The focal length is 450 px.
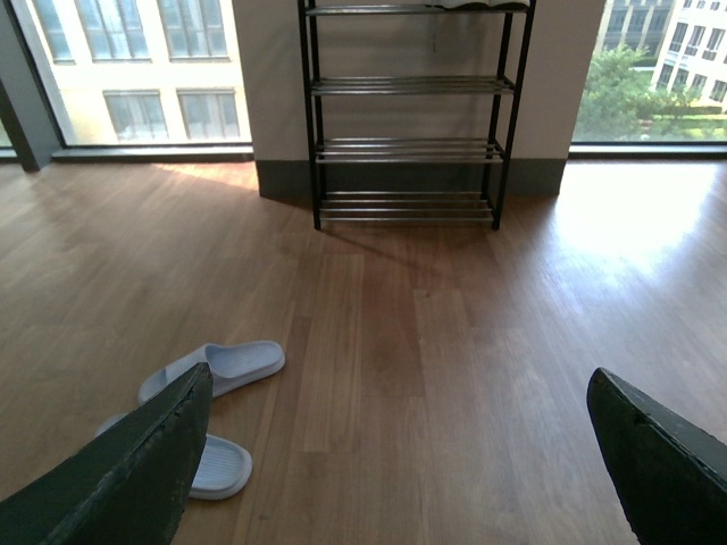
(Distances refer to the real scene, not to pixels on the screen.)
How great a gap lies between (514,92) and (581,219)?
413 mm

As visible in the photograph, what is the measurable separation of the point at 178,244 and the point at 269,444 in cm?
70.1

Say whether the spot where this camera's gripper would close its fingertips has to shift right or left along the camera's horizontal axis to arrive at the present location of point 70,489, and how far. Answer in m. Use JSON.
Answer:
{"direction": "left", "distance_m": 0.048}

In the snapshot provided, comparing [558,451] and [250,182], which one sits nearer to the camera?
[558,451]

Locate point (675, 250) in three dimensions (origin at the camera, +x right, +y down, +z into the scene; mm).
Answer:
(795, -71, 1144)

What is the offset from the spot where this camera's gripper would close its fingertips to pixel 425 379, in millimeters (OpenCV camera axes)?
(100, 155, 689)

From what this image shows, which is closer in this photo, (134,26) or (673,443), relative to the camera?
(673,443)

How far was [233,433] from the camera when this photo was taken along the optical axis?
0.702m

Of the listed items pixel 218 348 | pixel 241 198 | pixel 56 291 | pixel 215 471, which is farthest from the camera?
pixel 241 198

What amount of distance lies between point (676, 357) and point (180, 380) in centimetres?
96.3

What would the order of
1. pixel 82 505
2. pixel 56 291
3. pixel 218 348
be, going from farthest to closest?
1. pixel 56 291
2. pixel 218 348
3. pixel 82 505

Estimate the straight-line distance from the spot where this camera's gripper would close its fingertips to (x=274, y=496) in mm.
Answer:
600

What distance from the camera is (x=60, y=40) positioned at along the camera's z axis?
1589 mm

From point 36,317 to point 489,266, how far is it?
100.6cm

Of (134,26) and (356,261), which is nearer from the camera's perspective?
(356,261)

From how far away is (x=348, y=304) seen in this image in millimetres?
969

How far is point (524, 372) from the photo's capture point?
799 mm

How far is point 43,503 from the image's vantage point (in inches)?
2.36

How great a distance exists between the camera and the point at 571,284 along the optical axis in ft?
3.369

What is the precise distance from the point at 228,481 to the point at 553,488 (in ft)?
1.459

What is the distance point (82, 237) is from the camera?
122.5 cm

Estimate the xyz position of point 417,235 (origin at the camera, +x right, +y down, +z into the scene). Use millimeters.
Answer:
(144, -114, 1219)

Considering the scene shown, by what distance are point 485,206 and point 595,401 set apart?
1.337 m

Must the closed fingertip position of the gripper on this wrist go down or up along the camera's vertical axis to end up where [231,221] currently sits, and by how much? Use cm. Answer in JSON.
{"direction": "up", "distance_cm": 18.3}

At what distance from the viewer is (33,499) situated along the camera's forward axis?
6.1 cm

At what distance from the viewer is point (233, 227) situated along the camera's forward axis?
49.91 inches

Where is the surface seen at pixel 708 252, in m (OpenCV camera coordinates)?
(0.870, -0.064, 1.131)
